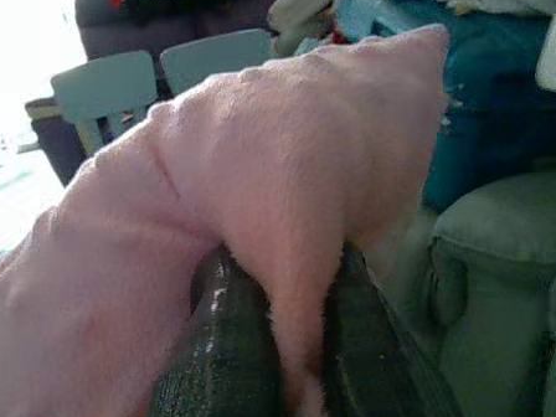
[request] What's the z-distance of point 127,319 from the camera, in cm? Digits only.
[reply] 9.1
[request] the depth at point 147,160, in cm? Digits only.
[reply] 10.8
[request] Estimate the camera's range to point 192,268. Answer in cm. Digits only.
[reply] 9.6
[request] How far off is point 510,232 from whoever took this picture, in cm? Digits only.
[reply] 59.8
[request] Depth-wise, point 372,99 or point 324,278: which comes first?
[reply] point 324,278
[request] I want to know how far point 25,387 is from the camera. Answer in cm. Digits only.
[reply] 8.7
